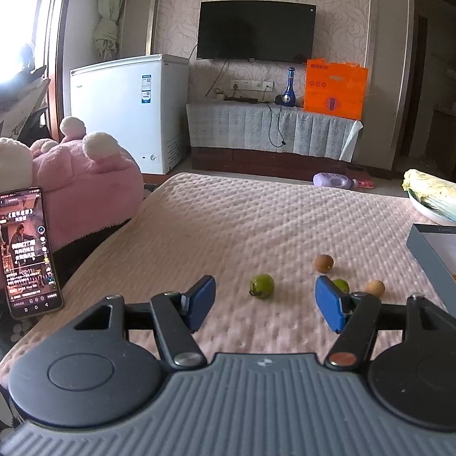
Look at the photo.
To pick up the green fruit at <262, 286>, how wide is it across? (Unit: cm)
3 cm
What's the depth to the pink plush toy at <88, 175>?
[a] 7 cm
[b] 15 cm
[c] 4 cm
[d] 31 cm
d
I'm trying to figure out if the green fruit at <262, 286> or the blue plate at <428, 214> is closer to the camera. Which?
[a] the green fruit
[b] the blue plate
a
